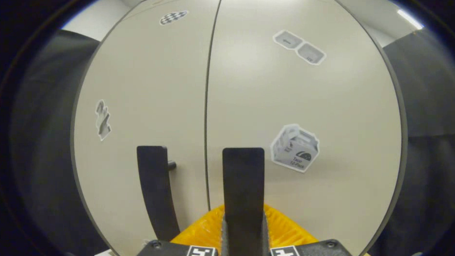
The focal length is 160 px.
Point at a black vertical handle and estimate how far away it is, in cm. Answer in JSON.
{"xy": [242, 159], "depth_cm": 10.4}
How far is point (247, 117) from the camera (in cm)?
14.4
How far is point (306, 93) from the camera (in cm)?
14.0
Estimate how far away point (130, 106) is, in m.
0.146
